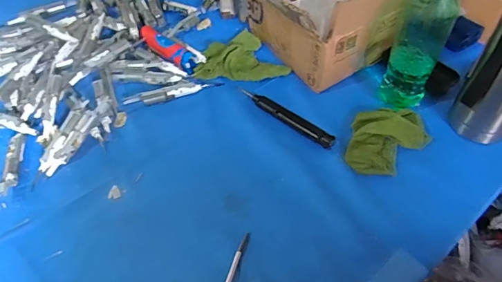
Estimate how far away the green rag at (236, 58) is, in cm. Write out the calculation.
Edge pixels: (193, 70), (291, 70)
Actual size ≈ 16.0 cm
Size in pixels = 291 - 193 = 98 px
Focal length ≈ 400 px
Depth = focal length * actual size / size in pixels = 400 * 16.0 / 98 = 65.3 cm
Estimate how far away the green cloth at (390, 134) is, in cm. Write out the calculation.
Edge pixels: (349, 141), (430, 140)
Actual size ≈ 11.0 cm
Size in pixels = sqrt((430 - 349)^2 + (141 - 140)^2) = 81 px
Depth = focal length * actual size / size in pixels = 400 * 11.0 / 81 = 54.3 cm
